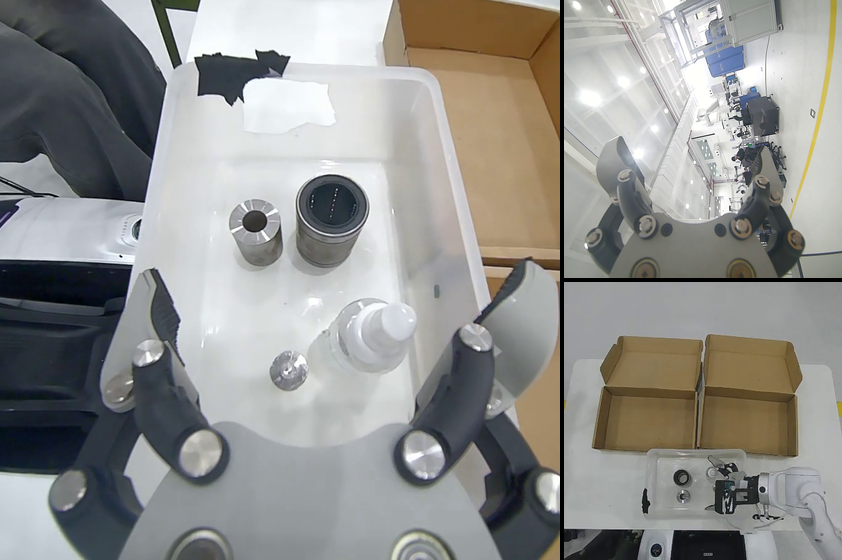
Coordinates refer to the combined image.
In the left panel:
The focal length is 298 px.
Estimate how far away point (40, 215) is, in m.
0.513
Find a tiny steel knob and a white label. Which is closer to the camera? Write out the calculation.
Tiny steel knob: at (286, 368), depth ≈ 18.9 cm
White label: at (286, 106), depth ≈ 24.3 cm
Depths: 18.9 < 24.3
Closer to the camera: tiny steel knob
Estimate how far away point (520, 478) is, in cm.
6.8
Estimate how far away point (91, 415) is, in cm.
49.3
